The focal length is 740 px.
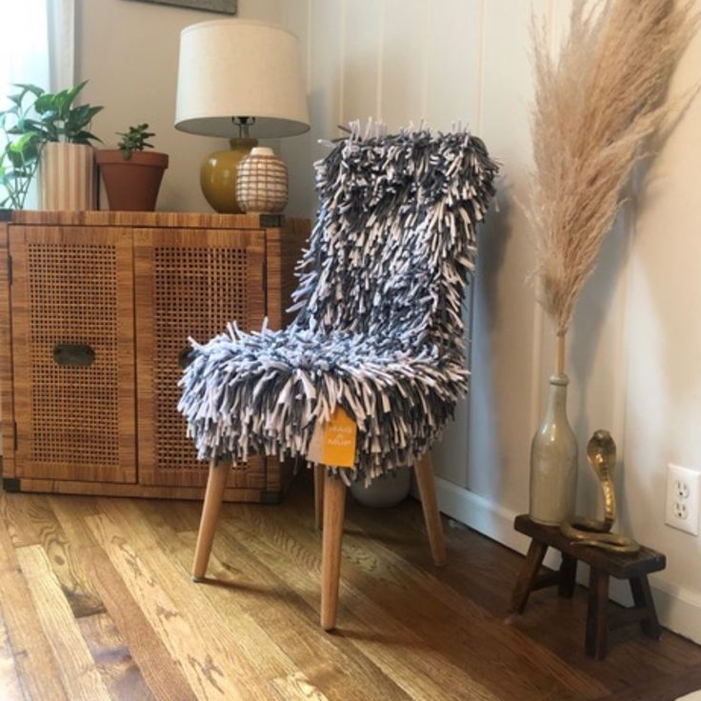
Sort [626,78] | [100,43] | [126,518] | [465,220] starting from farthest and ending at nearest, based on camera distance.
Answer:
1. [100,43]
2. [126,518]
3. [465,220]
4. [626,78]

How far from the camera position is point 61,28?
6.63 feet

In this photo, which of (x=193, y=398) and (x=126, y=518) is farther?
(x=126, y=518)

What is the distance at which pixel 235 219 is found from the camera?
5.56ft

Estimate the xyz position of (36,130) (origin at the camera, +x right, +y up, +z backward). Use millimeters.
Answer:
(-772, 540, -1819)

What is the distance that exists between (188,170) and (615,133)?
4.73ft

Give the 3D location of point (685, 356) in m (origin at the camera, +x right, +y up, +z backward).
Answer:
(0.52, -0.01, -1.15)

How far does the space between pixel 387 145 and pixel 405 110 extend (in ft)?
1.12

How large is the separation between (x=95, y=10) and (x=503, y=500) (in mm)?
1733

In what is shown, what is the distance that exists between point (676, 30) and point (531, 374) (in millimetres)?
645

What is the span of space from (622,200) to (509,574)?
71cm

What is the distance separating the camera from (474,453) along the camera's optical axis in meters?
1.63

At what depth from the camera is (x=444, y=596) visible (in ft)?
4.31

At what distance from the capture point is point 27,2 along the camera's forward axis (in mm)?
1966

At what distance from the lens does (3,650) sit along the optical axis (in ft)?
3.69

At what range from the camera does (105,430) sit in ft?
5.87

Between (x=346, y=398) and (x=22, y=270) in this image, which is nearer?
(x=346, y=398)

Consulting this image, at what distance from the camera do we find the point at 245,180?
5.66 feet

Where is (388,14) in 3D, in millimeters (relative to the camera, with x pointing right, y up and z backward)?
(93, 834, -1837)

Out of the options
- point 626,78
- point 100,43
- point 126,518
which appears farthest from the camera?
point 100,43

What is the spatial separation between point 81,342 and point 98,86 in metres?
0.81

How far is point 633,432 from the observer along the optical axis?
1.25 m

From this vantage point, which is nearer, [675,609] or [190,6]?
[675,609]
